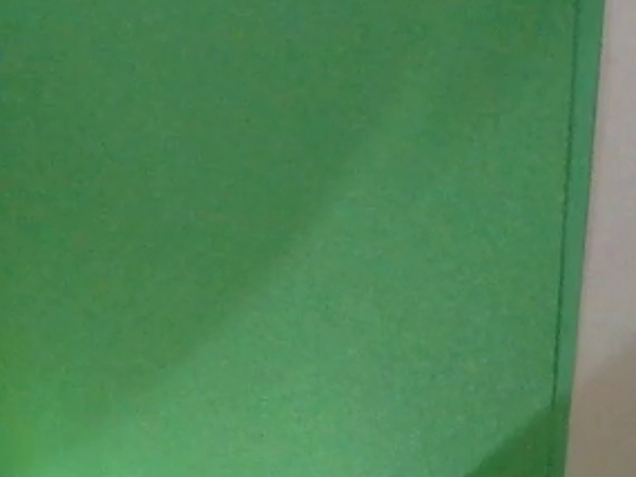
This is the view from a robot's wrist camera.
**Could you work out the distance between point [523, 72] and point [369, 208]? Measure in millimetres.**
20 mm

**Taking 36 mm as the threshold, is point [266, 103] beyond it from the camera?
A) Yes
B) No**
A

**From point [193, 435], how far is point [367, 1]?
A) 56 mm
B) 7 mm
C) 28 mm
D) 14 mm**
A

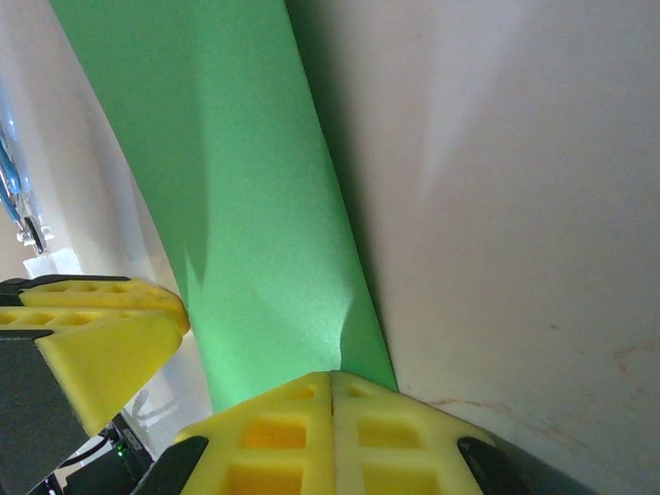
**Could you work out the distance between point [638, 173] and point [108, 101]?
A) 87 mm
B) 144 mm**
B

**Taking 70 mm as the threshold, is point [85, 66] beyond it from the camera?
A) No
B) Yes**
B

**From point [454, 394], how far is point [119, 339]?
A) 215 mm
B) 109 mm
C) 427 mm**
B

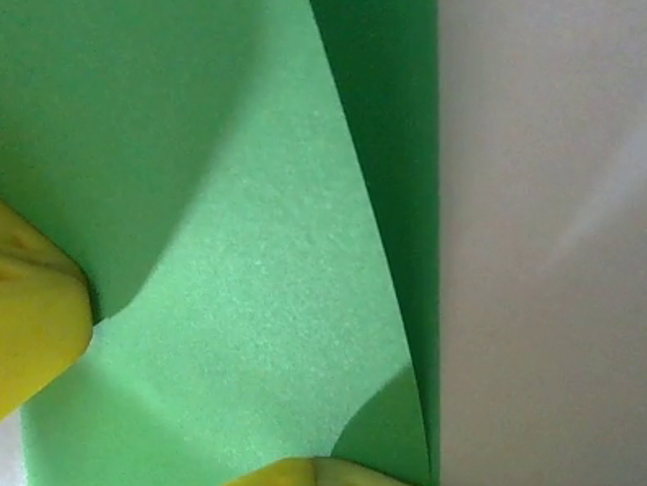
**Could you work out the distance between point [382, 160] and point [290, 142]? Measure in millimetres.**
12 mm

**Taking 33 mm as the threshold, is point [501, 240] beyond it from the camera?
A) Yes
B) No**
A

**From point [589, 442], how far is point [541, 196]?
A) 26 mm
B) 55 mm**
A

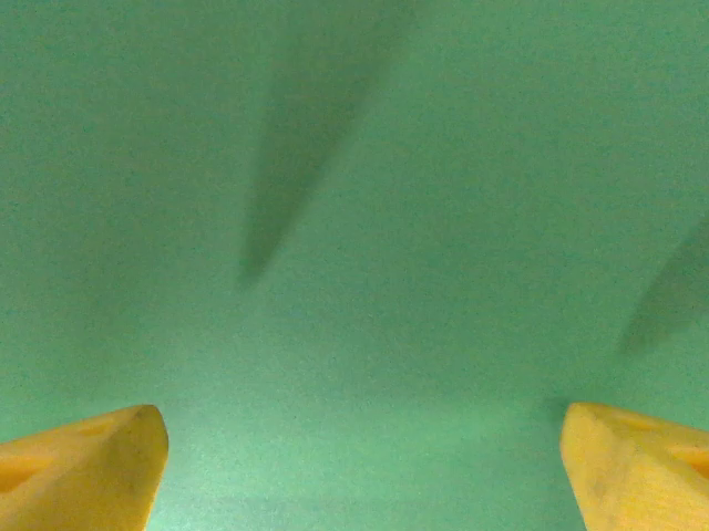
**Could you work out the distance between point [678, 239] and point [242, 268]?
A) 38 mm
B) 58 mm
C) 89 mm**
C

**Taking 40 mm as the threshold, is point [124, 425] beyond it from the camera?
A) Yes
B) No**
A

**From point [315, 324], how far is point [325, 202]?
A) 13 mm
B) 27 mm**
B

